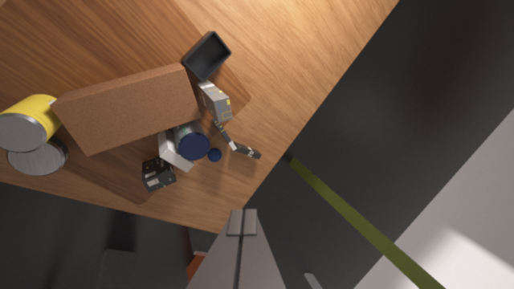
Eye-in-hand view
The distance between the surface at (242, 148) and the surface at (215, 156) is 8 cm.
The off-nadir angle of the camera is 36 deg.
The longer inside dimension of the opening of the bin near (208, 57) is 9 cm.
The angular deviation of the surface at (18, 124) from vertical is 90 deg.
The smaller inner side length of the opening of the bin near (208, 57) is 5 cm.
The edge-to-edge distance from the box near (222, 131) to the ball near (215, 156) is 3 cm.
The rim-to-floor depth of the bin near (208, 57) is 4 cm.
